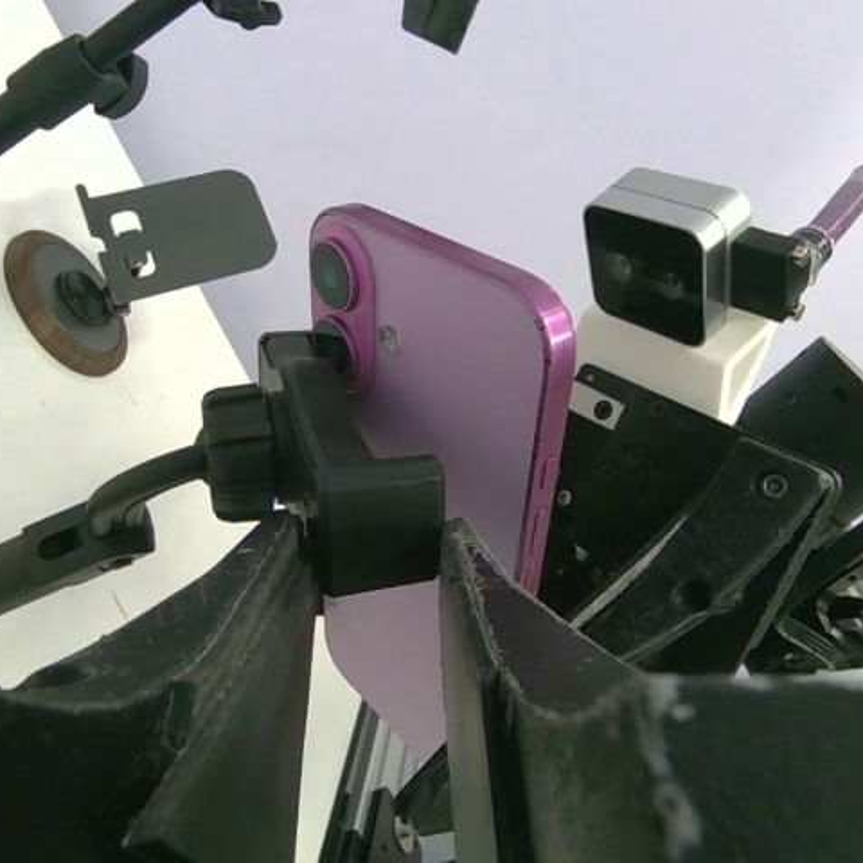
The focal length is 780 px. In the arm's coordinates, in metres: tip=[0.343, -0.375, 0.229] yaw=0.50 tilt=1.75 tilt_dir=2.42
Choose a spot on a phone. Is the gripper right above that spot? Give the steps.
Phone: pixel (450, 322)
Where the gripper would land: (375, 526)
Error right in the picture ≈ -0.025 m (measured in the arm's xy plane; from this camera angle, the point appears right of the landing spot)
Error up in the picture ≈ 0.015 m
Picture right, in the arm's axes = (cos(yaw), sin(yaw)) = (cos(0.50), sin(0.50)) = (0.878, 0.479)
Picture up, in the arm's axes = (-sin(yaw), cos(yaw)) = (-0.479, 0.878)
Move = error right × picture right + error up × picture up = -0.025 × (0.878, 0.479) + 0.015 × (-0.479, 0.878) = (-0.029, 0.001) m
Goal = tip + move = (0.343, -0.375) + (-0.029, 0.001) = (0.314, -0.374) m
Distance to move = √((-0.029)² + 0.001²) = 0.029 m
Lined up (within 0.02 m)? 0.029 ≥ 0.02, so no
